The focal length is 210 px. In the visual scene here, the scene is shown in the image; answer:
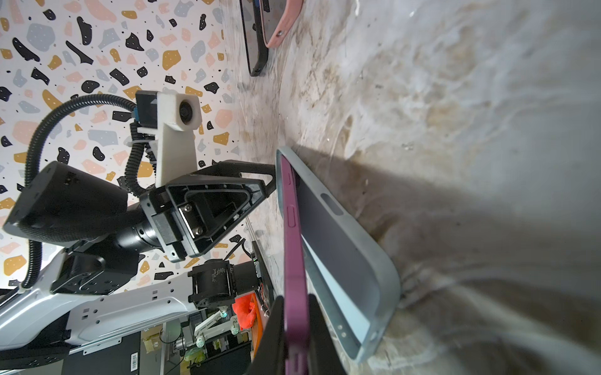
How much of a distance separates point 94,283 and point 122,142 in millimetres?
539

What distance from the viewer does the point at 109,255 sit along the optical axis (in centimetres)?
23.7

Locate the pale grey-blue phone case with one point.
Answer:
[351, 259]

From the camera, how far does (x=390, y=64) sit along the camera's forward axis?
3.06 inches

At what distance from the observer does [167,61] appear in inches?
24.64

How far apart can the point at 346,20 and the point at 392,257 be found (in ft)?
0.337

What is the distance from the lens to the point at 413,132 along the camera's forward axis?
73 millimetres

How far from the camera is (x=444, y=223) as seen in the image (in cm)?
6.7

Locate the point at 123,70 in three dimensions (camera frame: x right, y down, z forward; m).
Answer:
(-0.492, -0.307, 0.597)

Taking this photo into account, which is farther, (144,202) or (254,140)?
(254,140)

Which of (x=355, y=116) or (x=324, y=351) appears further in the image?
(x=355, y=116)

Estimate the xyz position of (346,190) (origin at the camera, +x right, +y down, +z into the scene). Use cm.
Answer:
(2.8, 0.2, 11.9)

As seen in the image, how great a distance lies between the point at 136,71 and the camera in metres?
0.607

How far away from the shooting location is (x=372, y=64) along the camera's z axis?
0.284 feet

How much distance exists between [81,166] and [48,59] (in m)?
0.261

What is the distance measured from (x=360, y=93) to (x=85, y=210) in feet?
0.803

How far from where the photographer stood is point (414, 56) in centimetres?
6.9

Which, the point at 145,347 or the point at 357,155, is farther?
the point at 145,347
